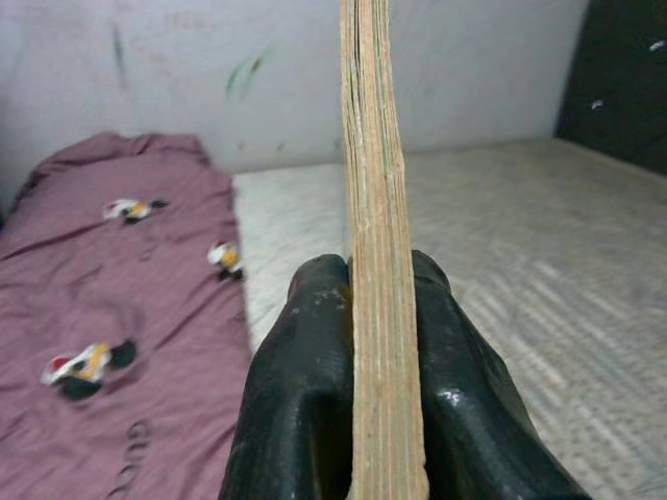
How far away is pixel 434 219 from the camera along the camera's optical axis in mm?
1017

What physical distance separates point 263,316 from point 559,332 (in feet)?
1.574

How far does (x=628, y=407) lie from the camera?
547 millimetres

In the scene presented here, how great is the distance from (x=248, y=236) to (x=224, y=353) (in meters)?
0.390

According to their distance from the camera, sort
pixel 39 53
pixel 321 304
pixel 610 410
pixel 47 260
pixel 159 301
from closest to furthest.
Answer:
pixel 321 304 < pixel 610 410 < pixel 159 301 < pixel 47 260 < pixel 39 53

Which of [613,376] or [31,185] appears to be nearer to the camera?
[613,376]

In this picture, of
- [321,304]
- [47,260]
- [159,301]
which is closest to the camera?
[321,304]

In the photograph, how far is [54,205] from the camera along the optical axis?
0.945 meters

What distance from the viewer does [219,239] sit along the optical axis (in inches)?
34.29

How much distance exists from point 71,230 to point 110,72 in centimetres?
45.9

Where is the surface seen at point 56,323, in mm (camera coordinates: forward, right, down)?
(668, -443, 119)

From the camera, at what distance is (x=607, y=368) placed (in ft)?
1.986

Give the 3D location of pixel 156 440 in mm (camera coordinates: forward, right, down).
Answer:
(486, -207, 220)

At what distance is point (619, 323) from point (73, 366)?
0.829 metres

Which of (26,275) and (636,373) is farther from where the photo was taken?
(26,275)

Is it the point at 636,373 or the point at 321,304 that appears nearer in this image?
the point at 321,304

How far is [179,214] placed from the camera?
3.184ft

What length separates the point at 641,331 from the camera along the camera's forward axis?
67.0 centimetres

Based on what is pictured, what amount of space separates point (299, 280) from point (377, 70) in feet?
0.154

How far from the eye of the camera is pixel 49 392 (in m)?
0.547

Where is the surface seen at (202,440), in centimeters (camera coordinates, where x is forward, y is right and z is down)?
(48.5, -15.4, 22.0)

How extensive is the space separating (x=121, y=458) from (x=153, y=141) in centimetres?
89.7

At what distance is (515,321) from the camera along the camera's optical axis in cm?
69.5
